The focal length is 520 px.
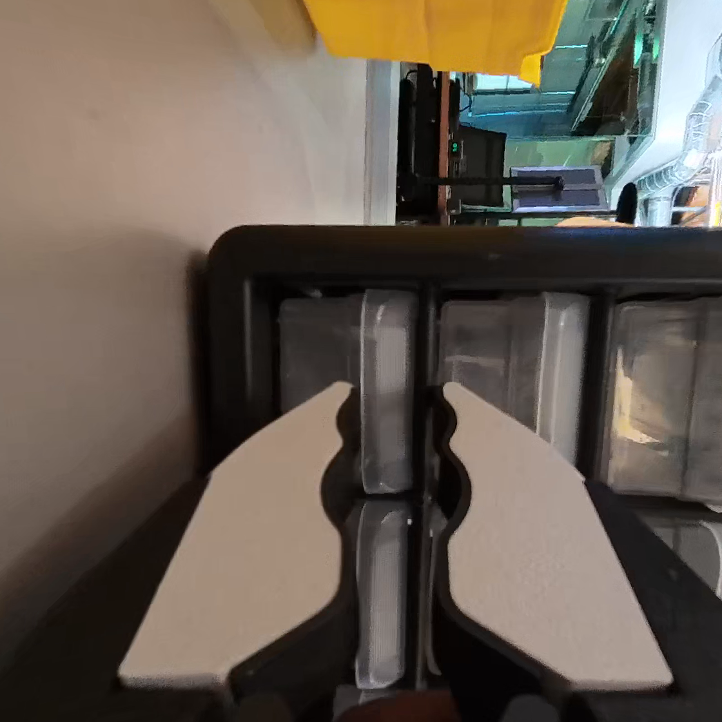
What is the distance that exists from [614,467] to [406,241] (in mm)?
83

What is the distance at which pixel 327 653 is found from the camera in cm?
6.6

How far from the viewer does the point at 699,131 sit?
457.0 cm

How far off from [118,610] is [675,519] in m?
0.134

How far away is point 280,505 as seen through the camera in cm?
8.7

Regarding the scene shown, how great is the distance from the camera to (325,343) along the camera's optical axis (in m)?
0.148

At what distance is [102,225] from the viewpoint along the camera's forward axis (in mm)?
114

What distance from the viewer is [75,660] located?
6.2cm

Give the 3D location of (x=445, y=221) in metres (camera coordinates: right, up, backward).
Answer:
(0.374, 0.566, -2.276)

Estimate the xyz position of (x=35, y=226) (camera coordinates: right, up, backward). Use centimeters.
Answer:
(-5.5, 2.2, -9.7)

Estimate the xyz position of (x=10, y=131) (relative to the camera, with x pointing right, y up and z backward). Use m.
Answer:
(-0.055, 0.035, -0.093)

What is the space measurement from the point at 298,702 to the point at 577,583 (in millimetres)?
43

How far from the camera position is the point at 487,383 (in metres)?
0.140

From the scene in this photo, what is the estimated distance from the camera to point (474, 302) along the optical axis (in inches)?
5.52

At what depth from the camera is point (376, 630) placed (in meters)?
0.138

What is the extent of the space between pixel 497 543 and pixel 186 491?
0.054 metres
